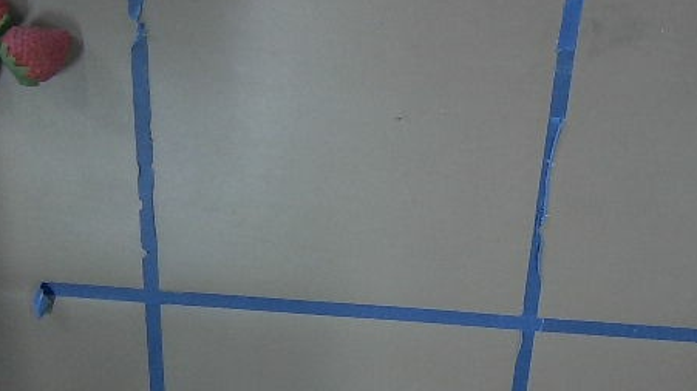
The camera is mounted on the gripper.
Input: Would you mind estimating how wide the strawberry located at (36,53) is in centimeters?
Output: 3.4 centimetres
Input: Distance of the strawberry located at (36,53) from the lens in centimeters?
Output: 38.5 centimetres
